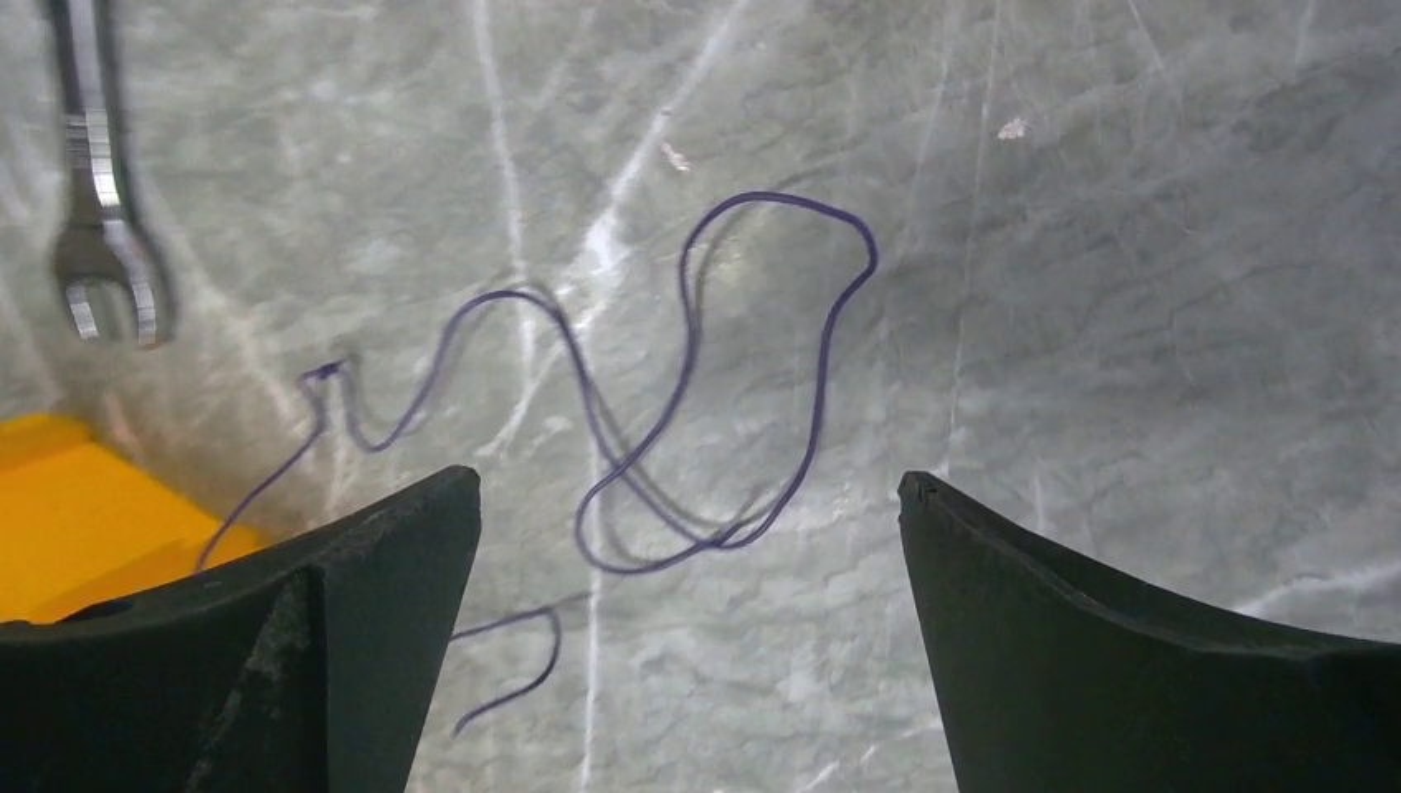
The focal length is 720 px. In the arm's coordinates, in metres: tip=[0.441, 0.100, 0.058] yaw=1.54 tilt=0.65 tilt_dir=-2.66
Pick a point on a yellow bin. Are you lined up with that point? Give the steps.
Yellow bin: at (104, 536)
Going straight down, the gripper lands at: (755, 412)
Error right in the picture: about -0.225 m
Error up in the picture: about -0.060 m
Picture right, in the arm's axes = (cos(yaw), sin(yaw)) = (cos(1.54), sin(1.54)) = (0.031, 1.000)
Picture up, in the arm's axes = (-sin(yaw), cos(yaw)) = (-1.000, 0.031)
Move = error right * picture right + error up * picture up = -0.225 * (0.031, 1.000) + (-0.060) * (-1.000, 0.031) = (0.053, -0.227) m
Goal = tip + move = (0.441, 0.100) + (0.053, -0.227) = (0.494, -0.127) m
Distance to move = sqrt(0.053^2 + (-0.227)^2) = 0.233 m
Lined up (within 0.02 m)? 0.233 >= 0.02, so no
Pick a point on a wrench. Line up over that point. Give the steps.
Wrench: at (104, 251)
Going straight down, the gripper lands at: (755, 412)
Error right in the picture: about -0.230 m
Error up in the picture: about 0.036 m
Picture right, in the arm's axes = (cos(yaw), sin(yaw)) = (cos(1.54), sin(1.54)) = (0.031, 1.000)
Picture up, in the arm's axes = (-sin(yaw), cos(yaw)) = (-1.000, 0.031)
Move = error right * picture right + error up * picture up = -0.230 * (0.031, 1.000) + 0.036 * (-1.000, 0.031) = (-0.043, -0.229) m
Goal = tip + move = (0.441, 0.100) + (-0.043, -0.229) = (0.398, -0.129) m
Distance to move = sqrt((-0.043)^2 + (-0.229)^2) = 0.233 m
Lined up already (within 0.02 m)? 0.233 >= 0.02, so no
